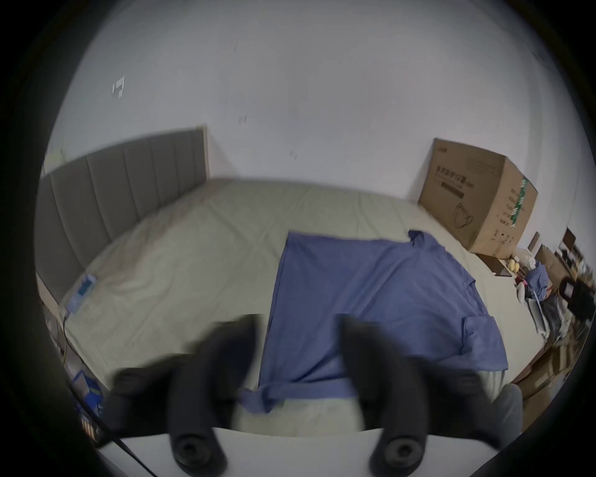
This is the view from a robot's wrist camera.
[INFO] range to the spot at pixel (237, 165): 105.2 centimeters
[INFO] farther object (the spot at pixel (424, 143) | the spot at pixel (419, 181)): the spot at pixel (419, 181)
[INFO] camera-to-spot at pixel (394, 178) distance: 102.3 centimeters
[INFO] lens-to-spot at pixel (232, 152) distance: 100.4 centimeters
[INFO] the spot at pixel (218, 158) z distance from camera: 102.6 centimeters
